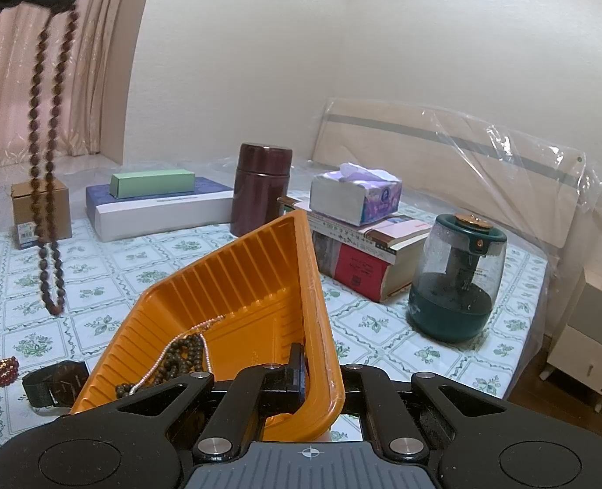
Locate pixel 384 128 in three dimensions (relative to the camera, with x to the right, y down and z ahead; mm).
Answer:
(462, -661, 1727)

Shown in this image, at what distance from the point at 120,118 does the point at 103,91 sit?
0.58 metres

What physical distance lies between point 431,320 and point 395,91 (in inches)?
65.43

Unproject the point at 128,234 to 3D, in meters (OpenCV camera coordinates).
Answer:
(-0.332, -0.024, 0.568)

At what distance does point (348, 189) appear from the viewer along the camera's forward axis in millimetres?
466

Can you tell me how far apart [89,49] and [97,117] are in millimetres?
459

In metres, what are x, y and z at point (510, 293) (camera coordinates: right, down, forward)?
(0.441, 0.096, 0.581)

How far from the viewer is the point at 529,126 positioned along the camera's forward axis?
47.30 inches

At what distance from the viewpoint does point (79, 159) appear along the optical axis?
1.53m

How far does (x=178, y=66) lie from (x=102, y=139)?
0.73 meters

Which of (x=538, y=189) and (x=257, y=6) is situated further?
(x=257, y=6)

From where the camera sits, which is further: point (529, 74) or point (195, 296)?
point (529, 74)

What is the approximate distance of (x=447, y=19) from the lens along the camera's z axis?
4.506ft

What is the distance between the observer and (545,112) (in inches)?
44.55

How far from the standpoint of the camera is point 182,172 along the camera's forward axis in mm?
717

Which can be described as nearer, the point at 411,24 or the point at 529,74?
the point at 529,74

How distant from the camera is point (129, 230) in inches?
22.32

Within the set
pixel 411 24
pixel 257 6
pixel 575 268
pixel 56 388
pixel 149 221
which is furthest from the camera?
pixel 411 24

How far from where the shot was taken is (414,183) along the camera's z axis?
1.61 m

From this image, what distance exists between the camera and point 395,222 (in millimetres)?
528

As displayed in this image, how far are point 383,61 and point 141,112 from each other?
1.36 m

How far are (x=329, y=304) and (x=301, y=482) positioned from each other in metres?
0.42

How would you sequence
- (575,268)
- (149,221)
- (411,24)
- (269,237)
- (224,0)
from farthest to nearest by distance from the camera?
1. (411,24)
2. (224,0)
3. (575,268)
4. (149,221)
5. (269,237)
